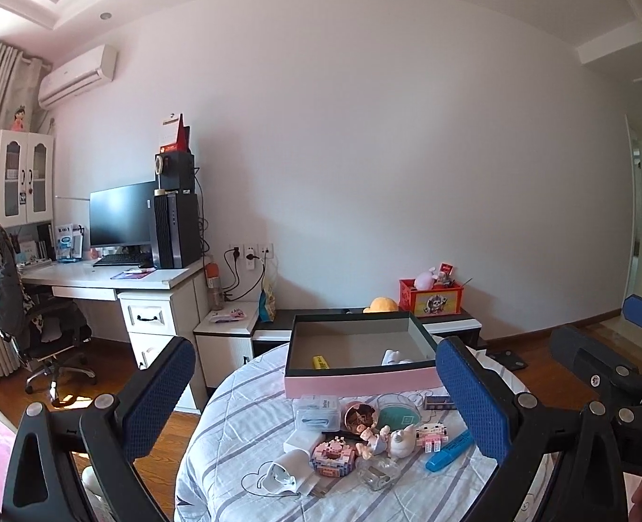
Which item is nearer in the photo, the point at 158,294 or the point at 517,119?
the point at 158,294

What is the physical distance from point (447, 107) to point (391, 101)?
1.204 feet

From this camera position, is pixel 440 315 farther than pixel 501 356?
No

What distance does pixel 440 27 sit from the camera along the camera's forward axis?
1.369 m

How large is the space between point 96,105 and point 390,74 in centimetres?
204.2

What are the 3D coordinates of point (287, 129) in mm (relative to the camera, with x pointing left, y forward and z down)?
(182, 1501, -733)

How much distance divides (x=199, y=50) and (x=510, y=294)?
104.13 inches

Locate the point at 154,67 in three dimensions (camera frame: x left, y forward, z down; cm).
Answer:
(110.9, 138.2, -128.8)

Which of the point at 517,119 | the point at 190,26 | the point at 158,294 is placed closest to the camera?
the point at 158,294

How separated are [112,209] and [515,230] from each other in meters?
2.567

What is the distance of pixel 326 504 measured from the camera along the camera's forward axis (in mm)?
240

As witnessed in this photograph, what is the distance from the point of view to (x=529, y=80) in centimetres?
143.2

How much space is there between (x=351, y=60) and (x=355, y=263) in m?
1.221

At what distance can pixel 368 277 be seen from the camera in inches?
65.33

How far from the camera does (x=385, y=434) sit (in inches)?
12.43

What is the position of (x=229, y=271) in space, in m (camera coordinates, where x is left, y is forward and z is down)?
(0.521, 1.611, 0.062)

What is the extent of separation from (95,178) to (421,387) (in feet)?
7.140

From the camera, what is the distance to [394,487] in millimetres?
257

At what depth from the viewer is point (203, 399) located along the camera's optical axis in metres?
1.311

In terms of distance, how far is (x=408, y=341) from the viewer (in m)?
0.624

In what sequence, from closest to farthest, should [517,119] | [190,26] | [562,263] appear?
[190,26] < [517,119] < [562,263]

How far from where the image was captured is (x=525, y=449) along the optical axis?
4.5 centimetres

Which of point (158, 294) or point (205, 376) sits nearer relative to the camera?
point (158, 294)
